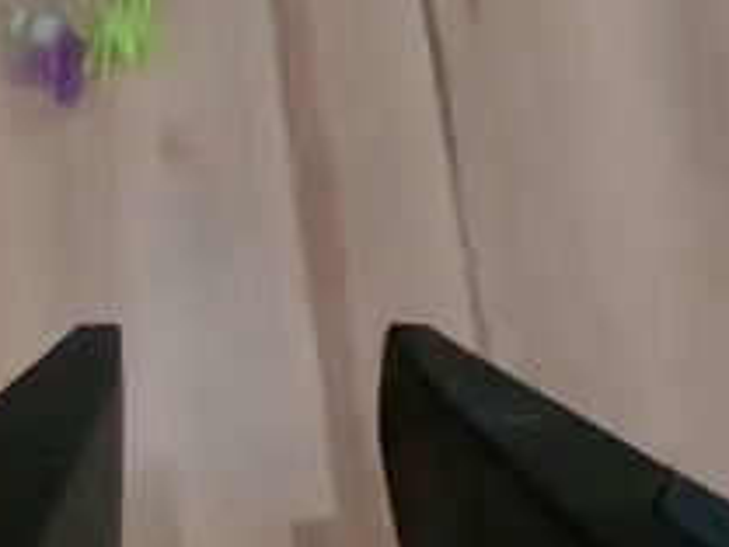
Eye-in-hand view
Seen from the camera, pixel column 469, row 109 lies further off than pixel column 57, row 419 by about 25 cm.
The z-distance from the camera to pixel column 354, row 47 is 33 cm.
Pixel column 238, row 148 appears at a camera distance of 32 cm.
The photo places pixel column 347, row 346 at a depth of 32 cm.
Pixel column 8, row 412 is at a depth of 8 cm.
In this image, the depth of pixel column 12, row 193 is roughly 32 cm.
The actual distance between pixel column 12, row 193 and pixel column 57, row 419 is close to 26 cm.
